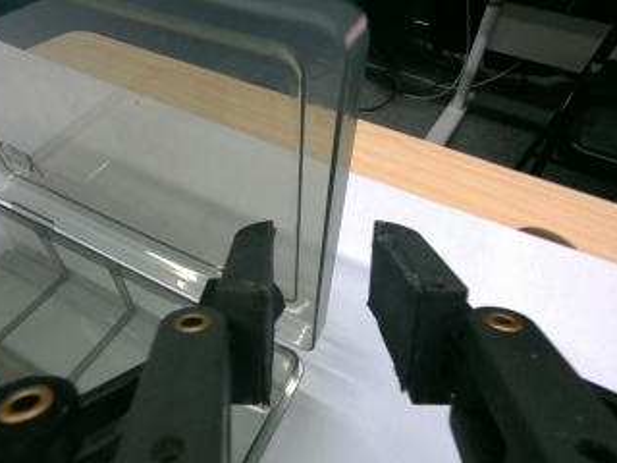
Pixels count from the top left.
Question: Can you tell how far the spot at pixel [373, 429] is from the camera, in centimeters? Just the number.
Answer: 19.0

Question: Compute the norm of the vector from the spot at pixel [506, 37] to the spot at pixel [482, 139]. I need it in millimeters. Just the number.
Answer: 320

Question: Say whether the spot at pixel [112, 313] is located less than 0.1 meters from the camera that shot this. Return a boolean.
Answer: False

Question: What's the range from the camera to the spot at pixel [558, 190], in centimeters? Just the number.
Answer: 34.5

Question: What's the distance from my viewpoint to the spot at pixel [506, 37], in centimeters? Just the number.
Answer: 133.1

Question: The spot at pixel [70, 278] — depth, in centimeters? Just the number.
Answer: 22.9

